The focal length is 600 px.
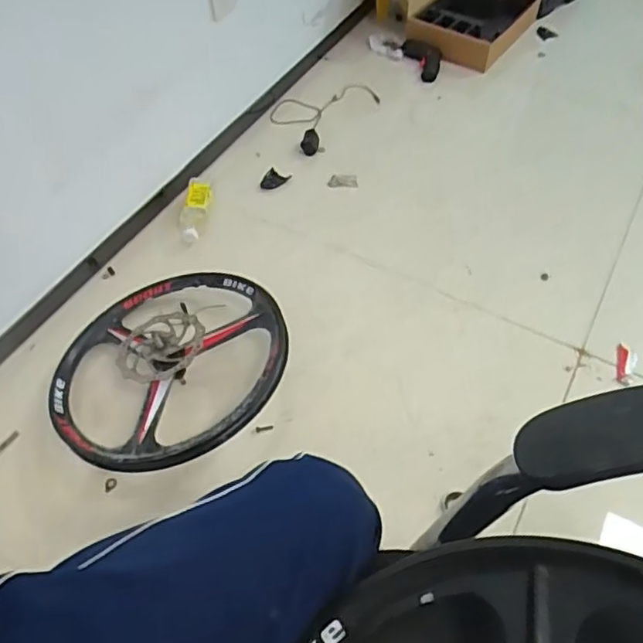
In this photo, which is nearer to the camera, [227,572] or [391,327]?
[227,572]

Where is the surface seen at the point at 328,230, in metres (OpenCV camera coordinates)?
(0.014, -0.197, 1.299)

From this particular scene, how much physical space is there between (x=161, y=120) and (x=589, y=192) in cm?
103.0

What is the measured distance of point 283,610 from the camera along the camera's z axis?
40.5cm

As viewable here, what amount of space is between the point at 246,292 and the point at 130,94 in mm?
428

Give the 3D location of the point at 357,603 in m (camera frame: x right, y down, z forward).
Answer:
(0.025, 0.199, 0.422)

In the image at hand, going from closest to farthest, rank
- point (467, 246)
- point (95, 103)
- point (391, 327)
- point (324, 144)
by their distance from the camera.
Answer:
point (95, 103)
point (391, 327)
point (467, 246)
point (324, 144)

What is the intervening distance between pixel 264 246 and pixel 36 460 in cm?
58.2

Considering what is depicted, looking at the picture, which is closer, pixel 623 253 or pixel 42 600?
pixel 42 600

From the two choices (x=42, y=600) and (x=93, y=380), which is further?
(x=93, y=380)

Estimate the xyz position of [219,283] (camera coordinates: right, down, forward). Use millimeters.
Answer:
(-195, -73, 1149)

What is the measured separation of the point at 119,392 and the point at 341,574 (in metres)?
0.728

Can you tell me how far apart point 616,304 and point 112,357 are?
1.002 m

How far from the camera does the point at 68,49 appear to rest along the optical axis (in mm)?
764

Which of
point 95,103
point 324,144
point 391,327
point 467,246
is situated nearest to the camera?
point 95,103

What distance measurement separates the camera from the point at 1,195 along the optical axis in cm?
84.8

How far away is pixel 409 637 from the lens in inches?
16.55

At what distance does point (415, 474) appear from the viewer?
100.2 cm

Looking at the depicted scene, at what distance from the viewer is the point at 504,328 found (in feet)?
3.489

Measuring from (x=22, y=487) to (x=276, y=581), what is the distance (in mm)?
766

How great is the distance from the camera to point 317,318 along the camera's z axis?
111.6cm

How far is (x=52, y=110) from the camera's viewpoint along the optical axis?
84.2 cm

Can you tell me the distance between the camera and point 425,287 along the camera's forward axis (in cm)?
118.0
